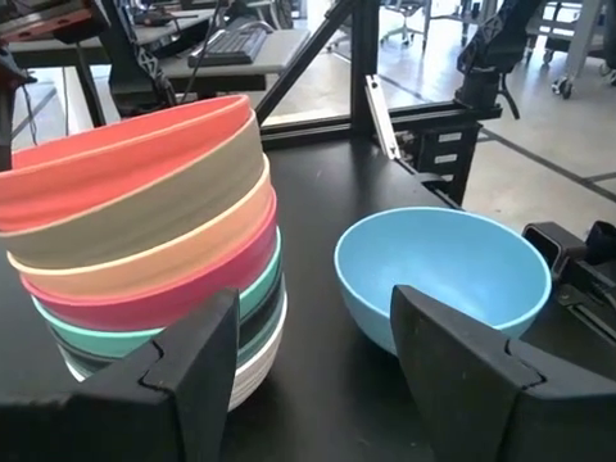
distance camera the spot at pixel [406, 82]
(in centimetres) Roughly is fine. The spot at pixel [406, 82] sits about 354 cm away.
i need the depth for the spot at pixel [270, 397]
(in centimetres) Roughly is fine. Close to 30 cm.
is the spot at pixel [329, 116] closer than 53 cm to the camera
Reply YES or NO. NO
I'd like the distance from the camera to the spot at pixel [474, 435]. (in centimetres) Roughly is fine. Around 7 cm.
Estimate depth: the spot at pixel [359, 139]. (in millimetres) Approximately 730 mm.
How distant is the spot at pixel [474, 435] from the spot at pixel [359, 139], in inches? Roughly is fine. I get 27 in.
